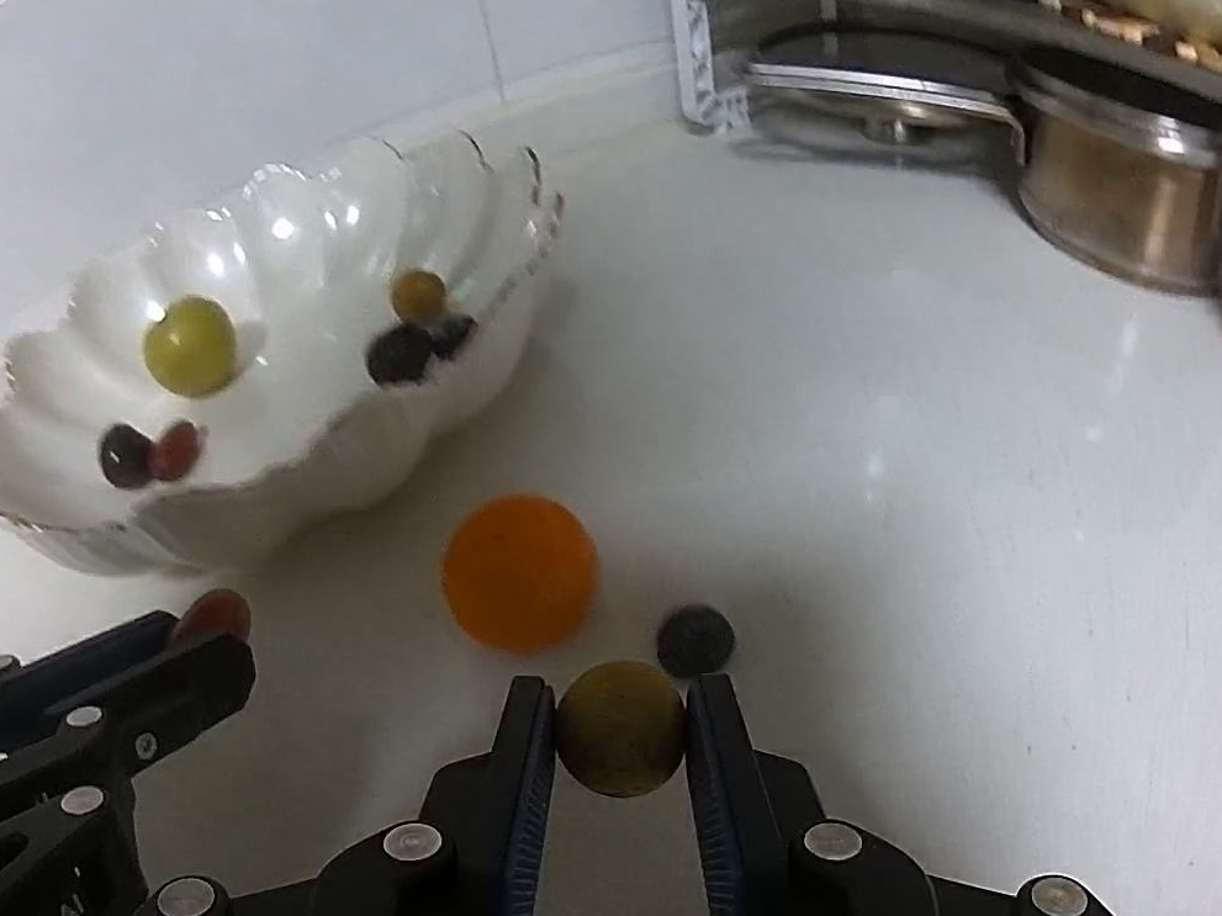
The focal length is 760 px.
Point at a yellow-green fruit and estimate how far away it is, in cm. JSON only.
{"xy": [618, 721], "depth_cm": 11.2}
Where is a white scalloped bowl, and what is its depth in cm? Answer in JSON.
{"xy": [302, 254], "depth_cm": 38.2}
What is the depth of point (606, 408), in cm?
29.6
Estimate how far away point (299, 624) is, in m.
0.240
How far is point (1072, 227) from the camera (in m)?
0.326
